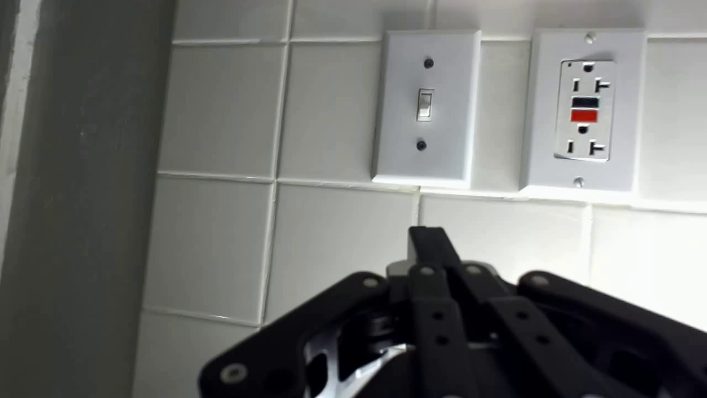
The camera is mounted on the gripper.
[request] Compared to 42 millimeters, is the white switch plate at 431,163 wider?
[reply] yep
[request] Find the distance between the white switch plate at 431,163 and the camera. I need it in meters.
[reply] The white switch plate at 431,163 sits about 0.28 meters away.
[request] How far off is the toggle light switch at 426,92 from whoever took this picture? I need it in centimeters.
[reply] It's about 29 centimeters away.
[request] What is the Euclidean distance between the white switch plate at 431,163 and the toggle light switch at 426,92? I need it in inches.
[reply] 2 inches or so.
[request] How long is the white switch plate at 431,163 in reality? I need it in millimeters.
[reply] Maybe 113 millimeters.
